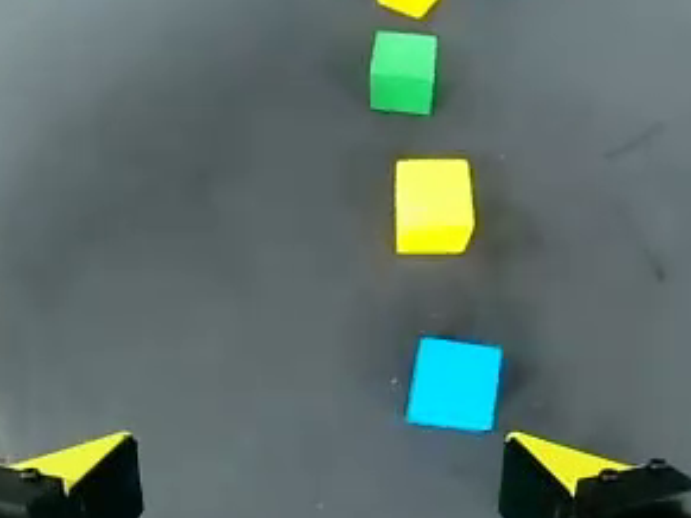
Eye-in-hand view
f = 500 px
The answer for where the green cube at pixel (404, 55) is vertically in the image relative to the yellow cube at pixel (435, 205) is up.
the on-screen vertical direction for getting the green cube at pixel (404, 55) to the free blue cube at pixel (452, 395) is down
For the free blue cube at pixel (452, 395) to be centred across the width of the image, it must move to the left.
